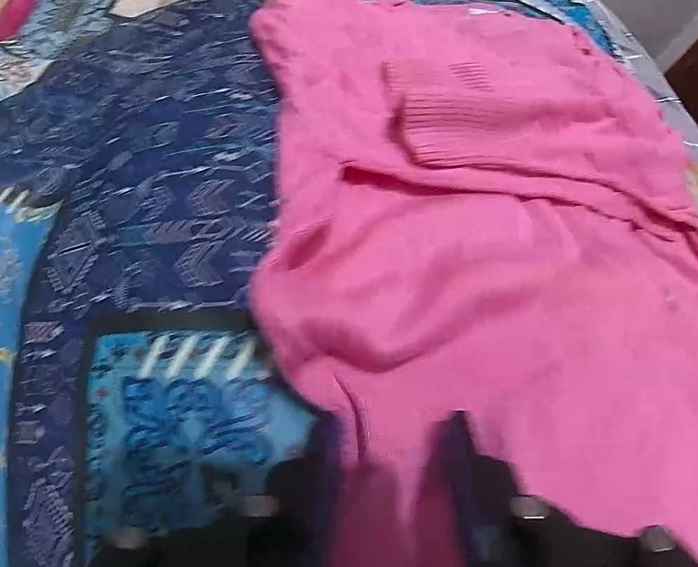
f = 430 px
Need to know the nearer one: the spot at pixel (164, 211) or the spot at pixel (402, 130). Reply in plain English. I'd say the spot at pixel (164, 211).
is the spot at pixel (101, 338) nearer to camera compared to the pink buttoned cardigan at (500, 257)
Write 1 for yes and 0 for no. 1
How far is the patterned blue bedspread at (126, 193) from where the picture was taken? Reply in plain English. 160 millimetres.
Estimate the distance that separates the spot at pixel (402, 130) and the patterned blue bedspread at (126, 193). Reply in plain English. About 121 millimetres apart.
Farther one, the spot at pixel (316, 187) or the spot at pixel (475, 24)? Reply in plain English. It's the spot at pixel (475, 24).
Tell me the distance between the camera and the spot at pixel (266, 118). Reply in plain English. Estimated at 179 millimetres.
